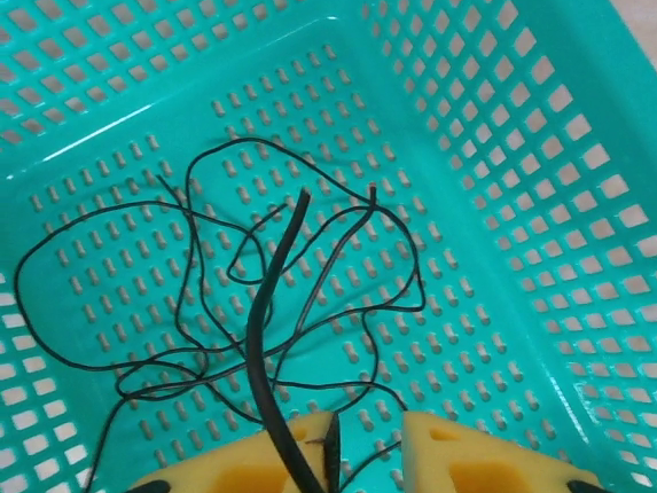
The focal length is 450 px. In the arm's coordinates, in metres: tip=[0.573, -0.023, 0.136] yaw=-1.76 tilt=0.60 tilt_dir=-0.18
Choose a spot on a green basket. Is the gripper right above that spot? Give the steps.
Green basket: pixel (550, 212)
Where the gripper would land: (369, 377)
Gap right in the picture ≈ 0.069 m
Gap up in the picture ≈ 0.065 m
Picture right, in the arm's axes = (cos(yaw), sin(yaw)) = (cos(-1.76), sin(-1.76)) = (-0.188, -0.982)
Picture up, in the arm's axes = (-sin(yaw), cos(yaw)) = (0.982, -0.188)
Move = gap right · picture right + gap up · picture up = 0.069 · (-0.188, -0.982) + 0.065 · (0.982, -0.188) = (0.051, -0.080) m
Target = tip + move = (0.573, -0.023) + (0.051, -0.080) = (0.624, -0.103) m
Distance to move = √(0.051² + (-0.080)²) = 0.095 m
Lined up (within 0.02 m)? 0.095 ≥ 0.02, so no
